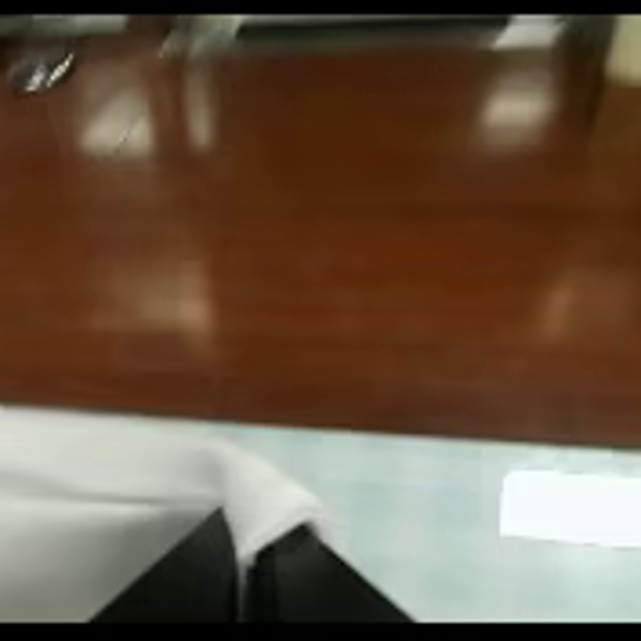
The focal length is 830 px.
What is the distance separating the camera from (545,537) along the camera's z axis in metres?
0.76

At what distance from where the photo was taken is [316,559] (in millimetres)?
156

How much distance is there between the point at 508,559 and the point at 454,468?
0.10m

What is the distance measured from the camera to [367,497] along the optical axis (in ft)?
2.59

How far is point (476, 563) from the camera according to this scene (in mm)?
741

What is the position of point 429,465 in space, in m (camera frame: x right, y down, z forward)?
(0.105, 0.141, 0.815)

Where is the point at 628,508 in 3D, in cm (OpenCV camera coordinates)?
(27.8, 17.2, 77.7)

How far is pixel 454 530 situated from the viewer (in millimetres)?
764

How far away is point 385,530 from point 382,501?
31 millimetres

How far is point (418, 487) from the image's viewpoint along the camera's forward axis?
0.80 meters

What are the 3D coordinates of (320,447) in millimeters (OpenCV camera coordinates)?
(0, 128, 833)

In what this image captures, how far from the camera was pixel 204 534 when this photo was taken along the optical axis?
16.7cm

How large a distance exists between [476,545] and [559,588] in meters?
0.08

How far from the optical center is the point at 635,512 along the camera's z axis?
0.78 metres

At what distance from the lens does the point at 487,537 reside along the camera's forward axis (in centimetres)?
75.8
